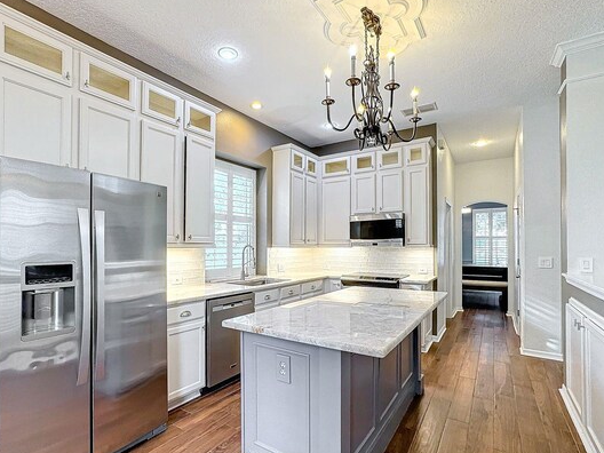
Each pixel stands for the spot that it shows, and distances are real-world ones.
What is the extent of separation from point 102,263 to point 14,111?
43.3 inches

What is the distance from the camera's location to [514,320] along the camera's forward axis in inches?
227

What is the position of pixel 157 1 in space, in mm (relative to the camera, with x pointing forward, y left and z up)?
(2324, 1017, 1567)

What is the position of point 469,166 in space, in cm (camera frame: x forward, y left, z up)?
(711, -348, 124)

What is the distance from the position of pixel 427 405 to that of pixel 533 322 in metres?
2.18

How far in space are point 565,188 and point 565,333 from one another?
128 centimetres

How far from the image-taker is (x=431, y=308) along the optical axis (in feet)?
7.18

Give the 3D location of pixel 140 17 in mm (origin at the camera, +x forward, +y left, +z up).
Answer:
(2476, 1216, 1558)

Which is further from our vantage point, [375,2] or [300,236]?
[300,236]

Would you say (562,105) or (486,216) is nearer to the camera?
(562,105)

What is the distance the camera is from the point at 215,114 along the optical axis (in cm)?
346

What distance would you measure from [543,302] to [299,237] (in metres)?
3.13

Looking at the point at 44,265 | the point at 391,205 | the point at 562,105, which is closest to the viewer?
the point at 44,265

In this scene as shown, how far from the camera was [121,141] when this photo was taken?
2561 mm

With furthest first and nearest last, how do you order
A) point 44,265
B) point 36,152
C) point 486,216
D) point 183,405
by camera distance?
point 486,216 > point 183,405 > point 36,152 > point 44,265

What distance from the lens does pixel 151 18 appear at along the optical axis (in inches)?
98.1

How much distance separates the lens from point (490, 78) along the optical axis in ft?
11.6

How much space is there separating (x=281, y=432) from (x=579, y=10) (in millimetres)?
3504

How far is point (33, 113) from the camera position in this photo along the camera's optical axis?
205 cm

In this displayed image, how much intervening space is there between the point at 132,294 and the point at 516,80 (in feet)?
13.6

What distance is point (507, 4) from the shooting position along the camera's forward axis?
2.46 m

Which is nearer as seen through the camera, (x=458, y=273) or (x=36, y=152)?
(x=36, y=152)

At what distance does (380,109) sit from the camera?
7.27 ft
